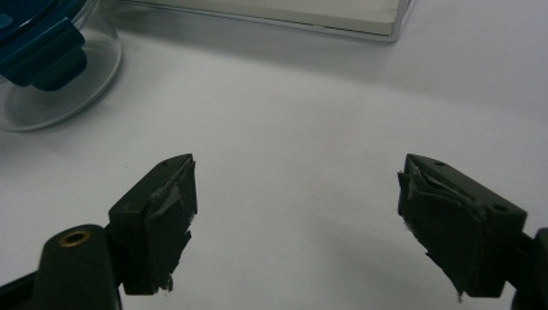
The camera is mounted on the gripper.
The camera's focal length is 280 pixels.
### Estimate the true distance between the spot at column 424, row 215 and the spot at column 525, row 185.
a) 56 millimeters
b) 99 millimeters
b

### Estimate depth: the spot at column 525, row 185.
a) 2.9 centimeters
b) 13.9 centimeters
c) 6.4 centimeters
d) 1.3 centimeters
b

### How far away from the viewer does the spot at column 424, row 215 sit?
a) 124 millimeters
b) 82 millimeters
b

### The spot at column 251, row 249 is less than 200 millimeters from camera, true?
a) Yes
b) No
a

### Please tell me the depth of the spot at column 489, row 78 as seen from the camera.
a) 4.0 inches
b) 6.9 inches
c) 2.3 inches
b

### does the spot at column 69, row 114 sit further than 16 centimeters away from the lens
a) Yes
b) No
a

